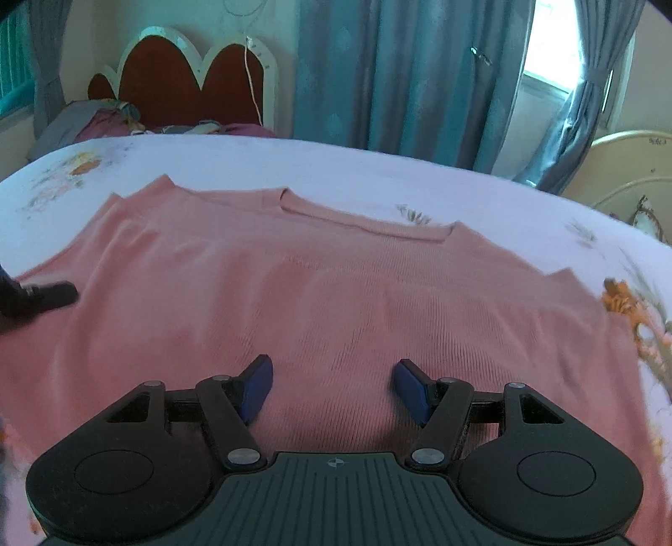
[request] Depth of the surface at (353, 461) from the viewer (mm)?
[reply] I'd estimate 57 millimeters.
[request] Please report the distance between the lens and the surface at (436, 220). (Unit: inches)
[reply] Its depth is about 10.9 inches.
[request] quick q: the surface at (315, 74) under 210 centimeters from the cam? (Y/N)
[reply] Y
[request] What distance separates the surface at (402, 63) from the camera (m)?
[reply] It's 0.901 meters away.
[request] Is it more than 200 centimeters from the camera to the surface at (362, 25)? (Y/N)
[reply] N
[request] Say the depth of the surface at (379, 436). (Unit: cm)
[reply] Roughly 11.7 centimeters from the viewpoint.
